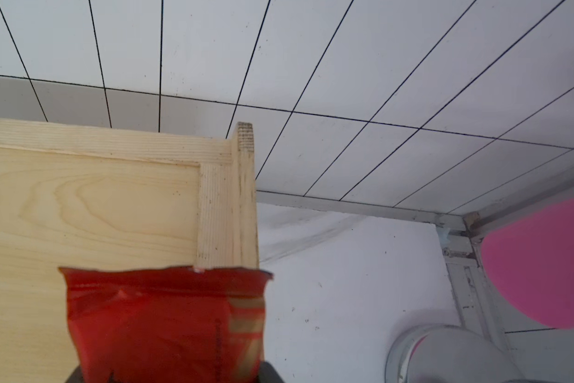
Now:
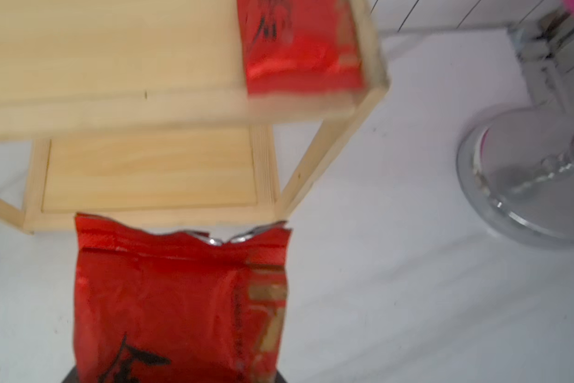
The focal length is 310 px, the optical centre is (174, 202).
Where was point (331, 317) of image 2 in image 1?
out of view
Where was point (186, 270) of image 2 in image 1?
moved
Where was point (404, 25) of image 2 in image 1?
[345, 197]
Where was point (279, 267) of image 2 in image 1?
moved
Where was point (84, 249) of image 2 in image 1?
moved
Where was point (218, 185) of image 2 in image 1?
hidden
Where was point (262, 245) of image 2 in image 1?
moved
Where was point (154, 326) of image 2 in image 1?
moved
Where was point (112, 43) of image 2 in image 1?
out of view
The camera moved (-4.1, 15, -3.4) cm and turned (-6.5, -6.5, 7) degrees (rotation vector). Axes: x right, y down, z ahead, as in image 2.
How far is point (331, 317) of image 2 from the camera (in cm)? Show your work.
Match in image 1: out of view, so can't triangulate
Estimated depth ≈ 32.6 cm
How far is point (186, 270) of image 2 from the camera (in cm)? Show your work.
Match in image 1: it moved, so can't triangulate
Estimated depth ≈ 7.0 cm
